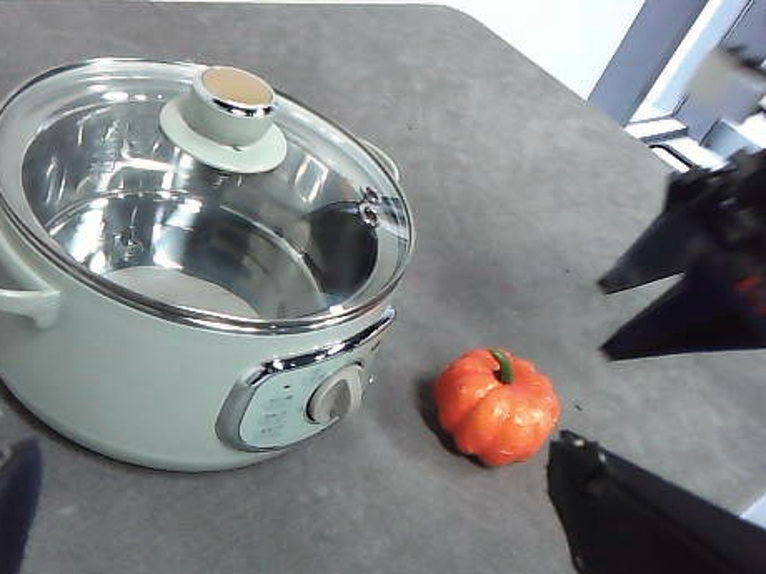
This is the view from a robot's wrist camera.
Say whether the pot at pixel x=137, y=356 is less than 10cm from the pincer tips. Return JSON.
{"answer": false}

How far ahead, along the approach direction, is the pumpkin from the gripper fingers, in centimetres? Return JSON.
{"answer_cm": 32.6}

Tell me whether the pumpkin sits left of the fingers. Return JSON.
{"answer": false}

